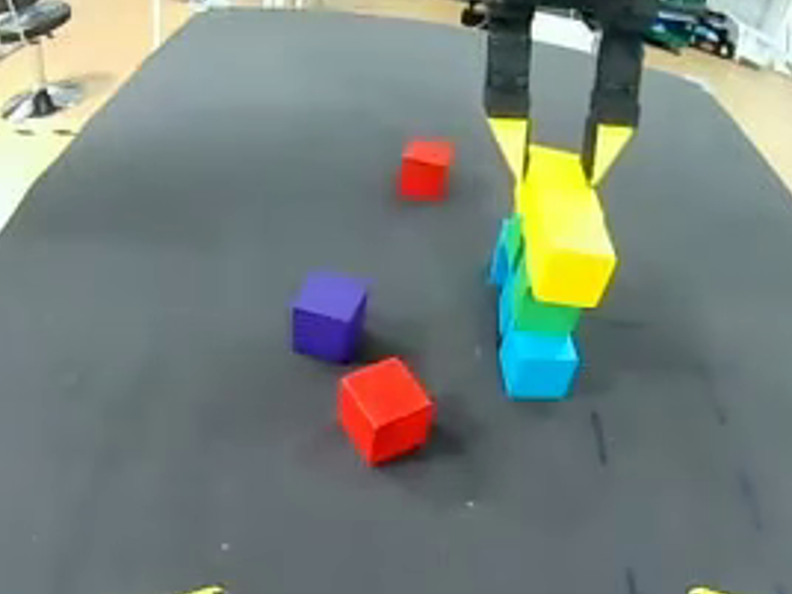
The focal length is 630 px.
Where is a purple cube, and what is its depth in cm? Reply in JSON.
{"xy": [326, 314], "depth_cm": 28.8}
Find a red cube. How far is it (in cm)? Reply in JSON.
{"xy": [385, 409], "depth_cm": 26.1}
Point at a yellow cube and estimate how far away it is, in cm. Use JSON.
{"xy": [562, 223], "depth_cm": 27.4}
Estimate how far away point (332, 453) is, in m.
0.275
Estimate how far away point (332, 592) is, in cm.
23.3
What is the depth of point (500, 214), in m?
0.430
